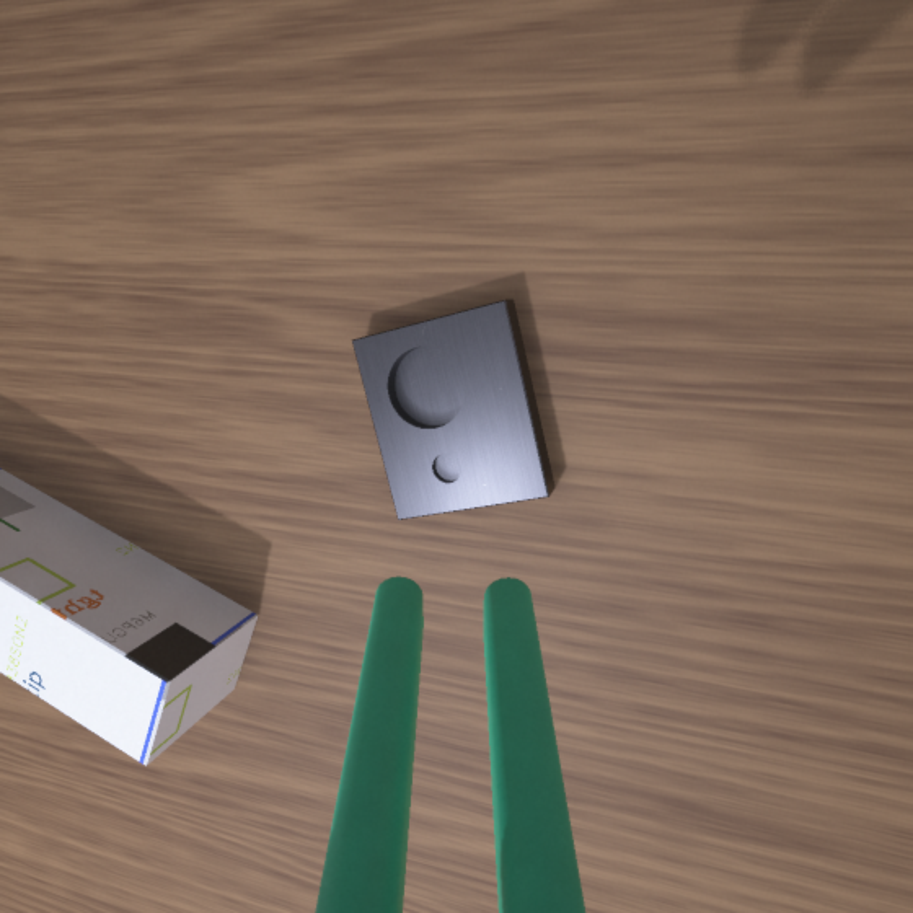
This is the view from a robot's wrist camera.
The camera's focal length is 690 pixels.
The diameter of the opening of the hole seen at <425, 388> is 1.1 in.
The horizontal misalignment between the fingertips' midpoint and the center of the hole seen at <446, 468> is 1.7 in.
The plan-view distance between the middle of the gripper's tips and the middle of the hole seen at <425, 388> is 2.0 in.
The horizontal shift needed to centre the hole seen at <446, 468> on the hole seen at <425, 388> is 1.1 in.
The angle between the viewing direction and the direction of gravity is 22 deg.
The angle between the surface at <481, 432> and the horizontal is 0 deg.
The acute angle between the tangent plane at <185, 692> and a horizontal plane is 90 deg.
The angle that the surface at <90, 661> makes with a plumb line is 90 deg.
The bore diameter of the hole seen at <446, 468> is 0.4 in.
